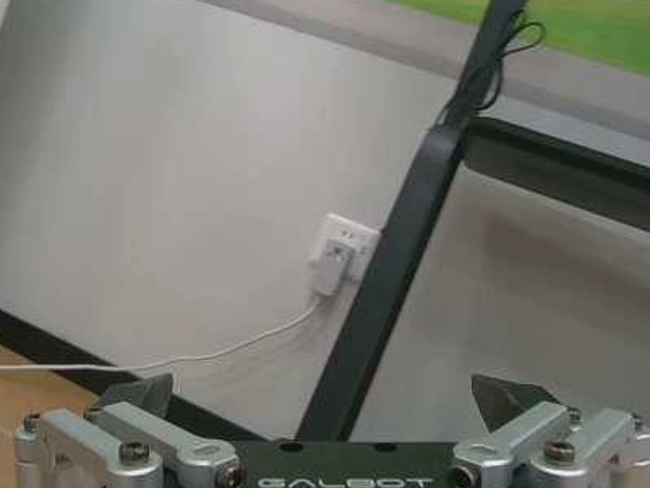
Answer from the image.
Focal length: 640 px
Question: distance the spot at (195, 161) and the spot at (99, 315)
(in centimetres)
Answer: 31.5 centimetres

Question: For this image, is the spot at (51, 389) less than 50 centimetres away from the camera? Reply YES or NO.
Answer: NO

Question: Any idea how far the spot at (478, 278) is from the spot at (255, 271)? (in centimetres)
Answer: 34.8 centimetres

Question: how far away is the spot at (255, 271) from the camera in this shot
(in centimetres)
Answer: 102.8 centimetres

Question: What is the depth value of the spot at (478, 278)? (in centimetres)
Answer: 96.4 centimetres

Question: Not the pixel distance, the real one: how far is the spot at (607, 135) from the spot at (51, 389)? (in centimetres)
Answer: 94.4 centimetres

Question: Tell me how far into the scene the spot at (195, 161) sits, measured from the camera. (in centimetres)
Answer: 105.1 centimetres

Question: In this image, which is closer: the spot at (99, 315) or the spot at (607, 135)?
Answer: The spot at (607, 135)

